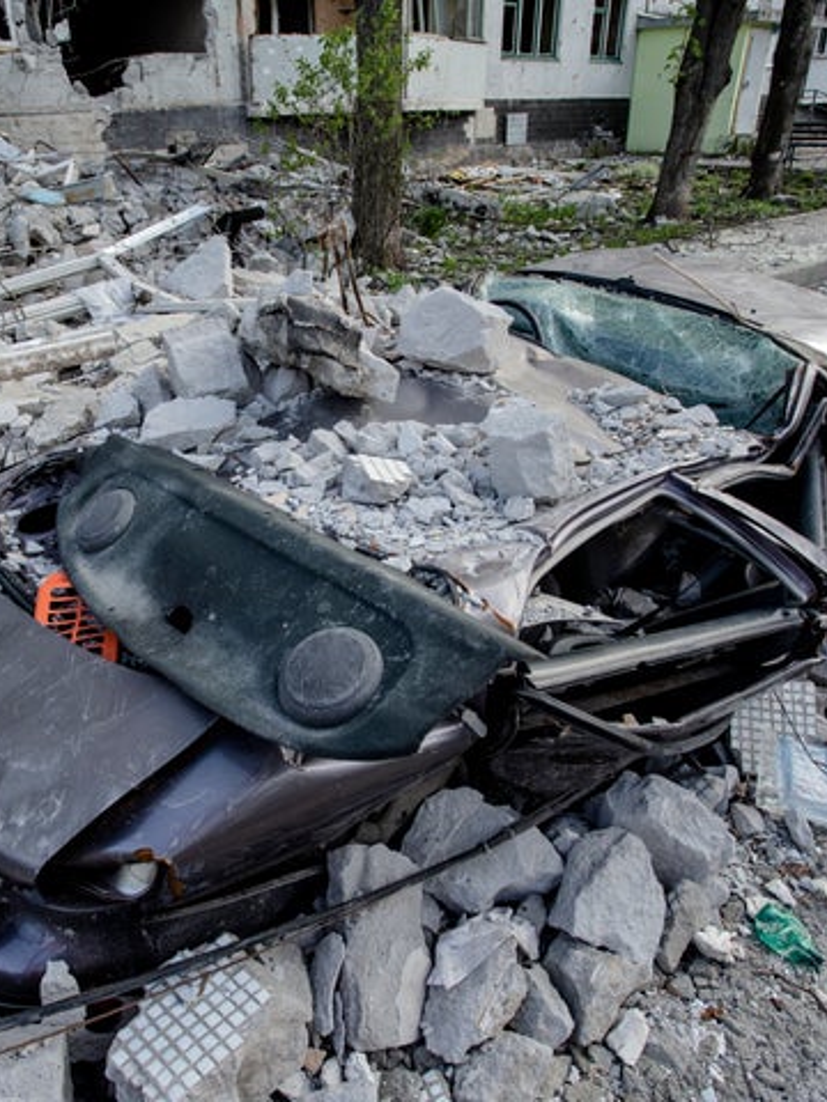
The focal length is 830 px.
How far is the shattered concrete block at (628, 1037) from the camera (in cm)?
190.0
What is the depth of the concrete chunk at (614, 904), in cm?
197.1
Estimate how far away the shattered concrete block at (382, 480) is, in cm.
221.0
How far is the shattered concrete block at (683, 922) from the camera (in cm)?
206.4
